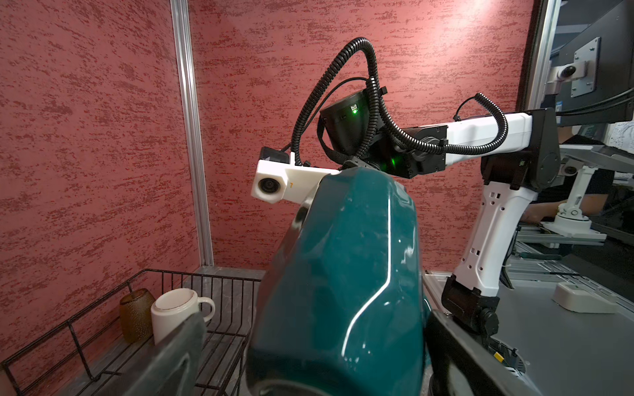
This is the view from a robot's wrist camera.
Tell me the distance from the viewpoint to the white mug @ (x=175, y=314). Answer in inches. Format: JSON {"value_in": 17.0}
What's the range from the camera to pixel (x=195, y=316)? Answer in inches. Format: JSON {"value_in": 3.5}
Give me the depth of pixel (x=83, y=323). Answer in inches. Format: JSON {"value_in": 17.8}
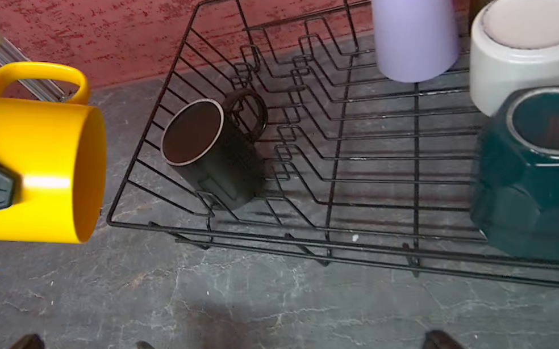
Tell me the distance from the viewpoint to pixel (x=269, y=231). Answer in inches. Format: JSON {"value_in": 17.6}
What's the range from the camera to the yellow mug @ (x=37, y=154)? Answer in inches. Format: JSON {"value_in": 7.4}
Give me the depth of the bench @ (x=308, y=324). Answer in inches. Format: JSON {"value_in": 15.1}
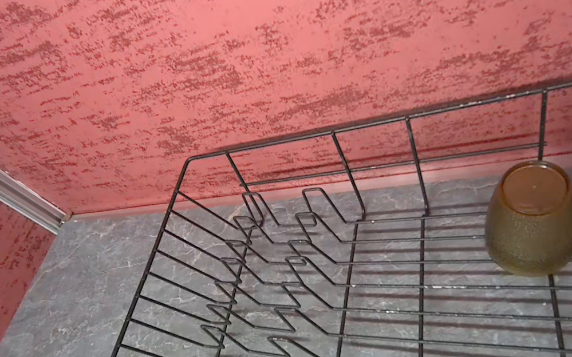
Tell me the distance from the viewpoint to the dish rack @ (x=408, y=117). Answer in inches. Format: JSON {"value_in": 14.8}
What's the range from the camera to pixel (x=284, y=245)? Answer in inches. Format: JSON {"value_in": 19.9}
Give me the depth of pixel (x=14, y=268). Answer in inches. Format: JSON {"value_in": 30.0}
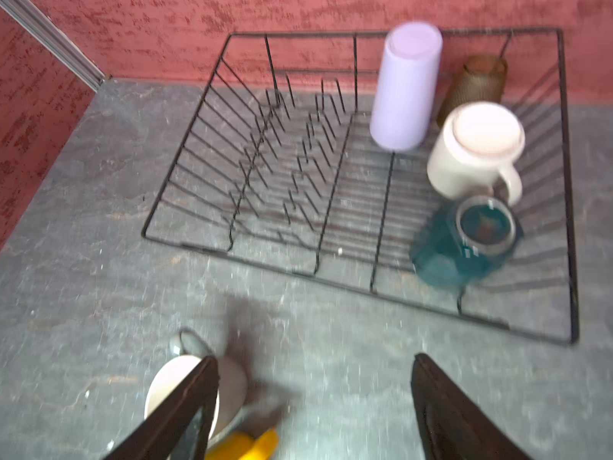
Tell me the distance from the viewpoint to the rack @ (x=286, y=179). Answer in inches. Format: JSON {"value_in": 17.2}
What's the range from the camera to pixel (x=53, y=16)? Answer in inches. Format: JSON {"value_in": 21.3}
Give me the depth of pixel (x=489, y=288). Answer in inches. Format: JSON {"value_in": 12.9}
